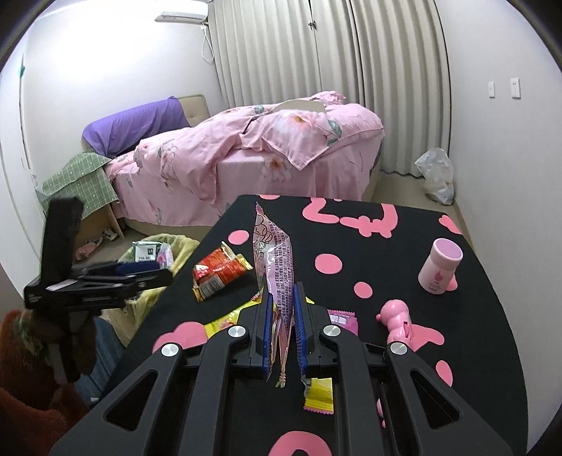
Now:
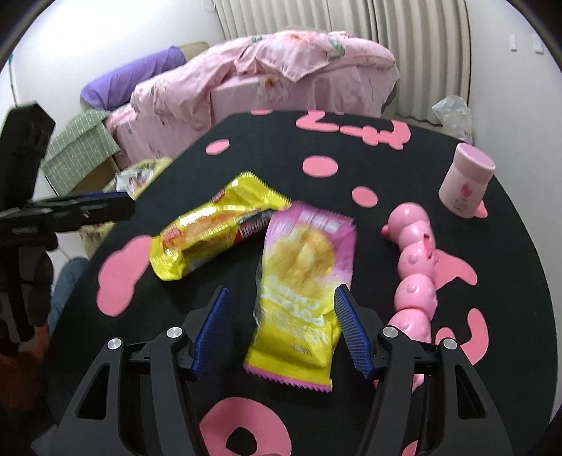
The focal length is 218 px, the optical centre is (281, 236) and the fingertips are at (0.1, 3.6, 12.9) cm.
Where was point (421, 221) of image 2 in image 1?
[403, 312]
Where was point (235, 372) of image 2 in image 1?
[285, 412]
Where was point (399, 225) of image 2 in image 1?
[387, 316]
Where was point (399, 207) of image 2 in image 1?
[388, 303]
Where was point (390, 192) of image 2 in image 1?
[382, 281]
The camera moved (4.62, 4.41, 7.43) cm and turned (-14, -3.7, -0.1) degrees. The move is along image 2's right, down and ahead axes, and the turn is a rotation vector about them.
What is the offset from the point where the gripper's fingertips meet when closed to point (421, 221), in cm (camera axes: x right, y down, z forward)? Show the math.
In image 1: (403, 312)
Lens distortion: too large to triangulate
Depth ≈ 13.0 cm
Right of the camera ≈ 9.9 cm
Down from the camera ≈ -1.0 cm
Offset = (right, down, depth) − fingertips = (9.9, -1.0, 13.0) − (0.1, 3.6, 12.9) = (9.8, -4.6, 0.1) cm
Between the fingers? no
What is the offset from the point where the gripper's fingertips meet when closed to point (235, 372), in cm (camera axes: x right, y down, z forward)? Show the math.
In image 1: (285, 412)
Lens distortion: too large to triangulate
Depth ≈ 11.1 cm
Right of the camera ≈ -2.8 cm
Down from the camera ≈ 8.3 cm
Offset = (right, down, depth) − fingertips = (-2.8, 8.3, 11.1) − (0.1, 3.6, 12.9) = (-2.9, 4.7, -1.8) cm
Between the fingers? no
